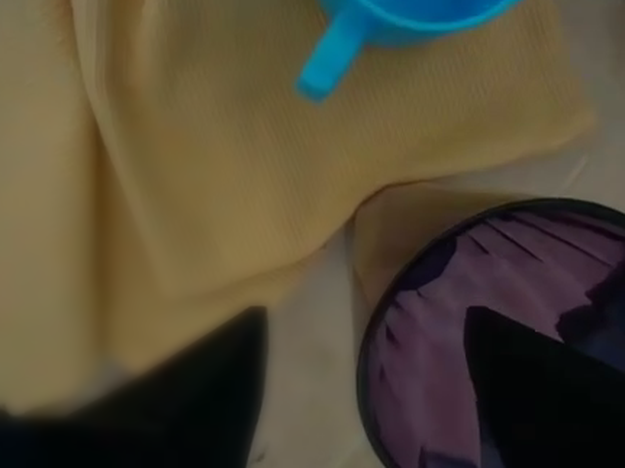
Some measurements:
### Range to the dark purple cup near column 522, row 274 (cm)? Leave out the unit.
13.0

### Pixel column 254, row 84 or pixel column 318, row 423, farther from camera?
pixel column 318, row 423

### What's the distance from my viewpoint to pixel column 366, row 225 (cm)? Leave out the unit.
24.0

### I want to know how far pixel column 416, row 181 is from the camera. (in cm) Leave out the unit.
26.6

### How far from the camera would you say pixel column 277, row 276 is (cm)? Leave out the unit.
27.1

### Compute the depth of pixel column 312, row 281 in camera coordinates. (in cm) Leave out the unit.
28.9

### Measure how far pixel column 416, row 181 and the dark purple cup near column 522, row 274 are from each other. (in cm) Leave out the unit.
14.2

